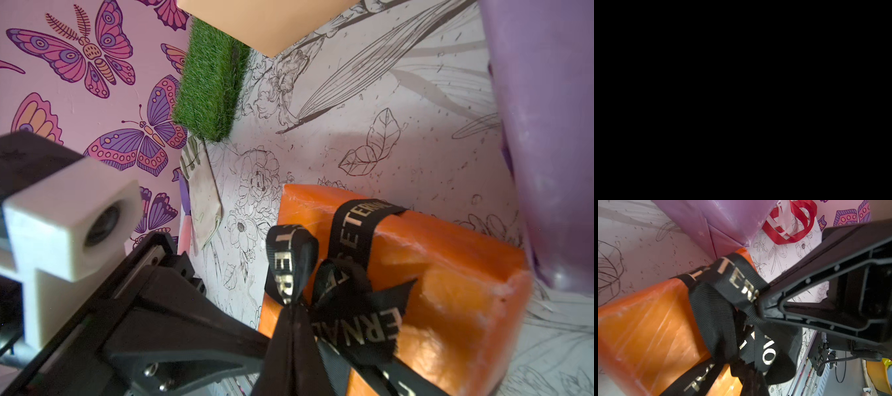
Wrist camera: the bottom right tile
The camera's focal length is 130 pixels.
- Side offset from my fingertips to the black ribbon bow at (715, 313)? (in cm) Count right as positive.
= -2.5
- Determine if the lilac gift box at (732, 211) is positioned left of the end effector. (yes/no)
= yes
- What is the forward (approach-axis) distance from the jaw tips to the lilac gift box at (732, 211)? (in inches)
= 4.0
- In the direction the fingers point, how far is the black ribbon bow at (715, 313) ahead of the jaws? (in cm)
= 1.2
